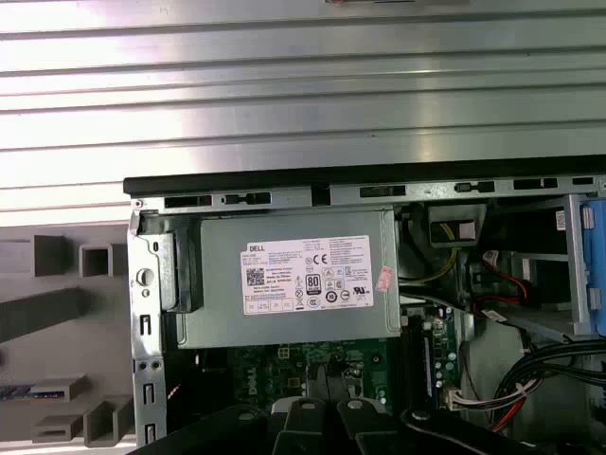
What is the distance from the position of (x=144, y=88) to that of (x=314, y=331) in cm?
18.6

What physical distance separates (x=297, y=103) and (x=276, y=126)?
19mm

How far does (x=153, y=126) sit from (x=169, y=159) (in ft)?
0.079

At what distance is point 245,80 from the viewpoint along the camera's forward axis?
0.234m

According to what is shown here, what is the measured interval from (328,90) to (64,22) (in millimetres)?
177

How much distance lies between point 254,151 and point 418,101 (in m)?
0.106

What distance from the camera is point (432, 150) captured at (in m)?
0.230

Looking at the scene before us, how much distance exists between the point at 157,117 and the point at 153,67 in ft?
0.104

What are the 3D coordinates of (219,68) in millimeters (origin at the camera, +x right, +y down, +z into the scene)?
(-52, -103, 235)

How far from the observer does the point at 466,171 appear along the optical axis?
215 millimetres

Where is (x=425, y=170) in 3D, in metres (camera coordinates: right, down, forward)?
(0.072, -0.036, 0.217)

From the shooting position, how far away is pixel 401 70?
233 mm

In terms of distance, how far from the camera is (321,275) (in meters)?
0.228

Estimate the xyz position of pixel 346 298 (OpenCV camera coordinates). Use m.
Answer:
(0.027, 0.040, 0.229)

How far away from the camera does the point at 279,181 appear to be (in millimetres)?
214

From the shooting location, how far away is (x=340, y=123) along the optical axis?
0.233 meters

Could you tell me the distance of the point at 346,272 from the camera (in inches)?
9.03

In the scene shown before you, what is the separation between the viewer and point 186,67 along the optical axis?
236 mm
